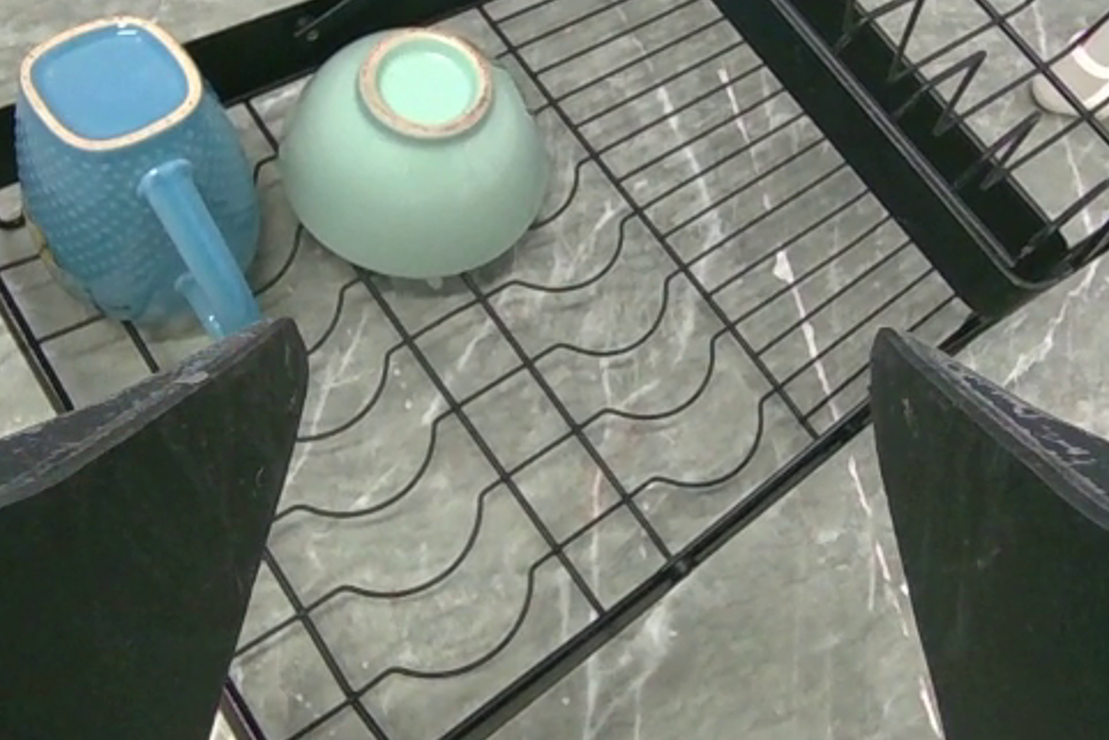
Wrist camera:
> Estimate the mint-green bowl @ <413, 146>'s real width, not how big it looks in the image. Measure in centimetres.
Roughly 10.6 centimetres.
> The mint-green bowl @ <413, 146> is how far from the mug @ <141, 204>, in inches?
About 4.2 inches.
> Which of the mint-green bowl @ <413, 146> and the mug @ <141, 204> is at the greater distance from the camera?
I'd go with the mint-green bowl.
